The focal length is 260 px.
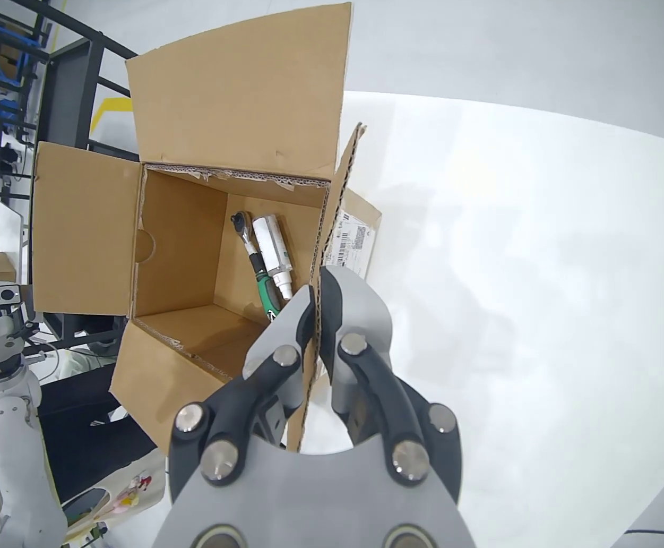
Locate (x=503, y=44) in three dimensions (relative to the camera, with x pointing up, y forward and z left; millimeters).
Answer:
(746, 770, -561)

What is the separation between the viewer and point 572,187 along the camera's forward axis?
26.6 centimetres

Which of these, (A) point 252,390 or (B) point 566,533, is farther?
(B) point 566,533

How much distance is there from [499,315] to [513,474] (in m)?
0.201

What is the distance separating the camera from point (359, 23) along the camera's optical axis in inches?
37.43

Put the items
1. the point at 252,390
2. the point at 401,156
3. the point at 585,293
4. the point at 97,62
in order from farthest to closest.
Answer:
the point at 97,62
the point at 401,156
the point at 585,293
the point at 252,390

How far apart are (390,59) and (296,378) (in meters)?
1.195

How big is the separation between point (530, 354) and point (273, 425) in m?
0.334

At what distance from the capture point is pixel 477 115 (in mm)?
299

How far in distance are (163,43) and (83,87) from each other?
1363 mm

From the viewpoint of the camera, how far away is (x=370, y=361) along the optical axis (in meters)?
0.078

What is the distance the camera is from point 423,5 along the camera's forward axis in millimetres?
852

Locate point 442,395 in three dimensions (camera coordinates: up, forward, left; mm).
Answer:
(-164, 342, -146)

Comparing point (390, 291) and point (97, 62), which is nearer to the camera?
point (390, 291)

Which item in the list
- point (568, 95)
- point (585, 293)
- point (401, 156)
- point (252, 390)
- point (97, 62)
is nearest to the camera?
point (252, 390)

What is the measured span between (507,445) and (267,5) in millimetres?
1741

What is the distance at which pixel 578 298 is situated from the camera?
273 mm

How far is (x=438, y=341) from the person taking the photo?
1.116 ft

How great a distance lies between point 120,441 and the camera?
67.8cm

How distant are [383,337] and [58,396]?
3.040ft

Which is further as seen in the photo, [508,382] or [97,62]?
[97,62]

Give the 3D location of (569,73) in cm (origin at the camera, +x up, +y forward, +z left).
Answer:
(60.9, 70.6, -72.6)

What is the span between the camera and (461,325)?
327mm
